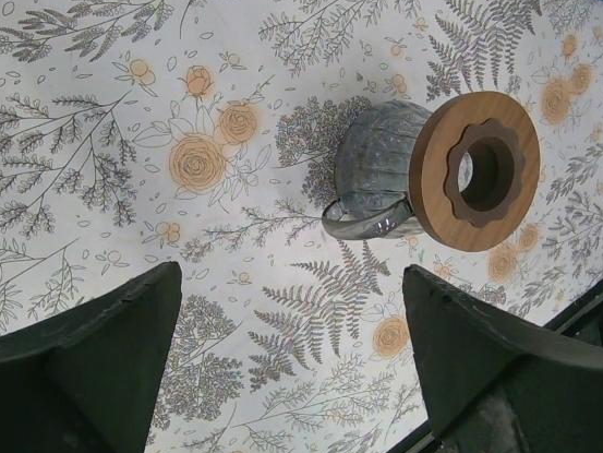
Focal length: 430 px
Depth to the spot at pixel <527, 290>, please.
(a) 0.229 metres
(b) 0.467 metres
(b)
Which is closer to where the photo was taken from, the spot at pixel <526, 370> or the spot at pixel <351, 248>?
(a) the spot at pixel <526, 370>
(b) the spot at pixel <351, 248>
(a)
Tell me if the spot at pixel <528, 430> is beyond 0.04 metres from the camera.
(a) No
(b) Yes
(b)
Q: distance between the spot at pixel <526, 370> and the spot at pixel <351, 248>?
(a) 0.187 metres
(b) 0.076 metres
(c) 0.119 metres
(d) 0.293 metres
(d)
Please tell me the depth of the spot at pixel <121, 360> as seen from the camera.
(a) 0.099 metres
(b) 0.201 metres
(a)
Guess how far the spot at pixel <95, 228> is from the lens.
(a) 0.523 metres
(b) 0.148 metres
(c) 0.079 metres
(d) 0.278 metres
(d)
